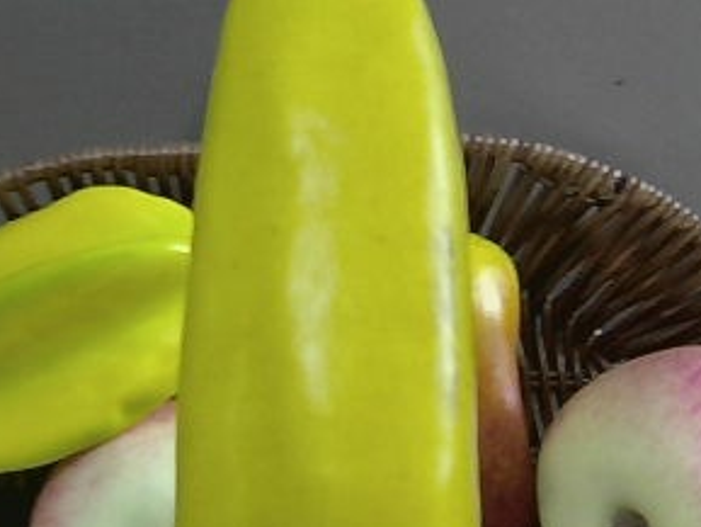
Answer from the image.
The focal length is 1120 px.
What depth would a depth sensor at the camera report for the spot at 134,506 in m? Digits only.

0.273

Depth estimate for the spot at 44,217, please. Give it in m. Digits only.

0.296

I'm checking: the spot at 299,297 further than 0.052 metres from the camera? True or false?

True

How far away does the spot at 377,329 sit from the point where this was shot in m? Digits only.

0.117

